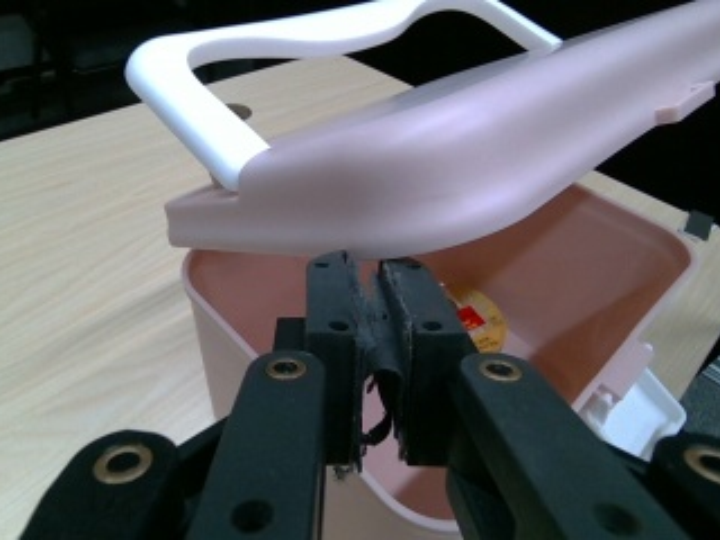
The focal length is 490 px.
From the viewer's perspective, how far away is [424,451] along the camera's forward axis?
0.082 m

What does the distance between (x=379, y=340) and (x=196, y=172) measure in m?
0.439

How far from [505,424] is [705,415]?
4.530ft

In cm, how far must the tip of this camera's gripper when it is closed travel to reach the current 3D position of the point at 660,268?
22.3

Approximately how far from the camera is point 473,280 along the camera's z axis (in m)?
0.370

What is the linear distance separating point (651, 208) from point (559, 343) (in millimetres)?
270

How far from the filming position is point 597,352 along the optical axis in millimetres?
312

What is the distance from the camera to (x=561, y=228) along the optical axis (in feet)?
0.995

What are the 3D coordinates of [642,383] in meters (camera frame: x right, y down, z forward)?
(0.184, 0.075, 0.334)

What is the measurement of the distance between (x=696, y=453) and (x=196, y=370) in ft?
0.968

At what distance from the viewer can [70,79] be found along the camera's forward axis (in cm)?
114.3

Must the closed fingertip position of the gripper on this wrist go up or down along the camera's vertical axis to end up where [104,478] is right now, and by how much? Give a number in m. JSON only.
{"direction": "down", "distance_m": 0.016}

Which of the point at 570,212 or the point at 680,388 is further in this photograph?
the point at 680,388

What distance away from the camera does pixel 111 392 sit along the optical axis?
11.53 inches

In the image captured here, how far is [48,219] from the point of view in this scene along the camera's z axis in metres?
0.400

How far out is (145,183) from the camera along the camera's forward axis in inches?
17.86

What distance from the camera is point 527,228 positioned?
0.320 metres

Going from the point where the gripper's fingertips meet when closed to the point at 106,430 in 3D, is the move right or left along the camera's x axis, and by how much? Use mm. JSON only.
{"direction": "left", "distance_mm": 149}

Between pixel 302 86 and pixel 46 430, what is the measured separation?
52.2 cm

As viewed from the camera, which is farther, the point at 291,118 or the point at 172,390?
the point at 291,118

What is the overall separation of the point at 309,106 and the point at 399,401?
0.578 m

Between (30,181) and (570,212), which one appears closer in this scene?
(570,212)

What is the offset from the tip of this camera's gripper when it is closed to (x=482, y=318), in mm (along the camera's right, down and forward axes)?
(82, 26, 227)

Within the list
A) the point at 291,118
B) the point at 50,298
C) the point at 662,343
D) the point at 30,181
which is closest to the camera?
the point at 50,298

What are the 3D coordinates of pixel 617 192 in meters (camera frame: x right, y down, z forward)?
(0.270, -0.082, 0.536)

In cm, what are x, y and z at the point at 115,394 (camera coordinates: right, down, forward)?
(-15.2, 7.8, 29.2)

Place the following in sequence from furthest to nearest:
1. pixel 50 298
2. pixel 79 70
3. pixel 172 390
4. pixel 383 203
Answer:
pixel 79 70
pixel 50 298
pixel 172 390
pixel 383 203
